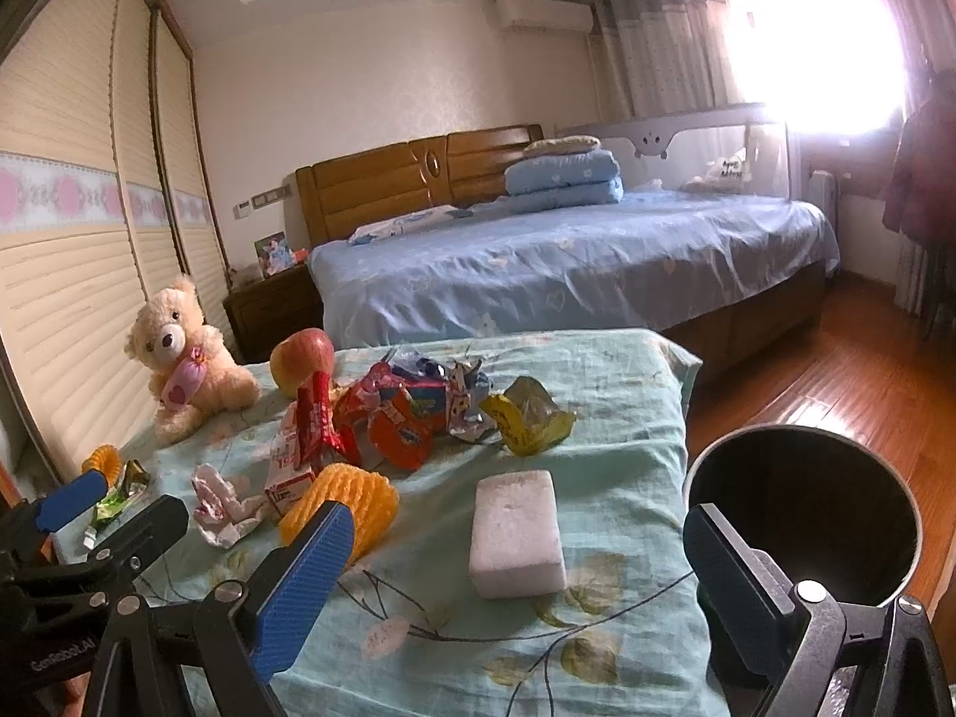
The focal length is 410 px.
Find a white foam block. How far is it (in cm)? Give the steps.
Pixel: (517, 541)
Edges: (471, 540), (559, 530)
Size in pixels = √((559 − 471)² + (540 − 530)²) = 89 px
True size ≈ 4.9 cm
Distance from the camera = focal length × true size ÷ size in pixels = 410 × 4.9 ÷ 89 = 22.6 cm
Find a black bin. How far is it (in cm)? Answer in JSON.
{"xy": [802, 517], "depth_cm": 30.7}
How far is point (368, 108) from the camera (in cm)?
212.2
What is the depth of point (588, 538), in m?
0.236
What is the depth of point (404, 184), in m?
2.351
